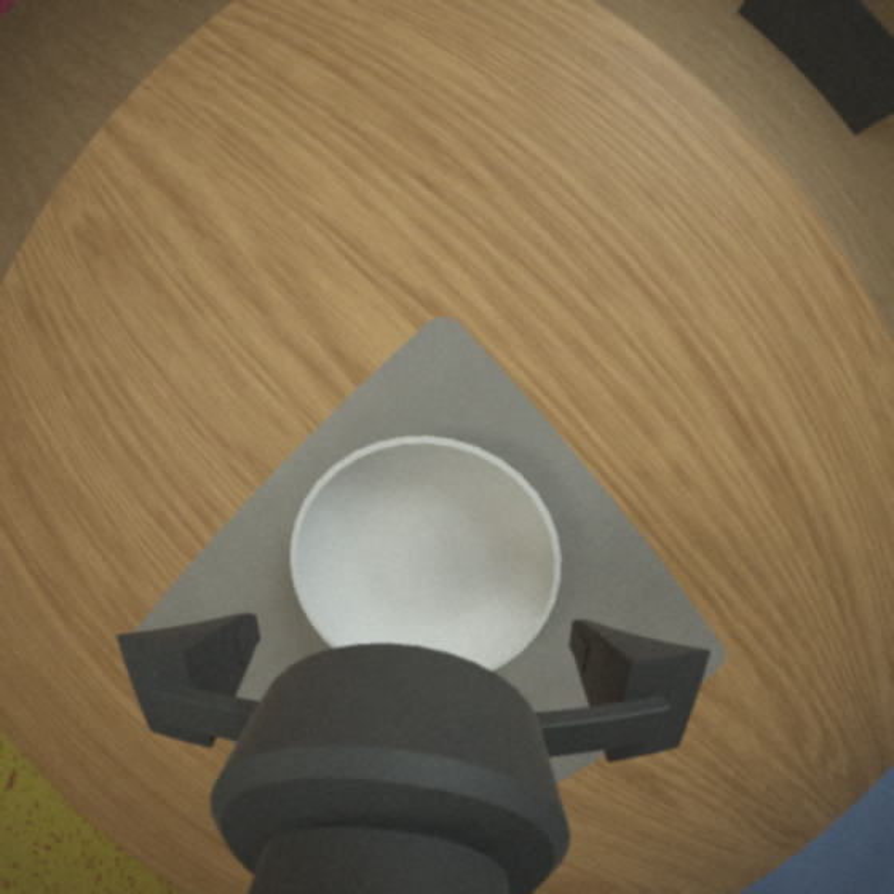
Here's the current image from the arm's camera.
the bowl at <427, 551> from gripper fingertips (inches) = 3.1
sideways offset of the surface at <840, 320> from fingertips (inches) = right 10.7
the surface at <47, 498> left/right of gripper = left
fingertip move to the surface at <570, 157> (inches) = right 3.1, up 8.4, forward 3.2
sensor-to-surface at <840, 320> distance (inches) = 7.8
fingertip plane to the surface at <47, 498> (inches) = 3.8
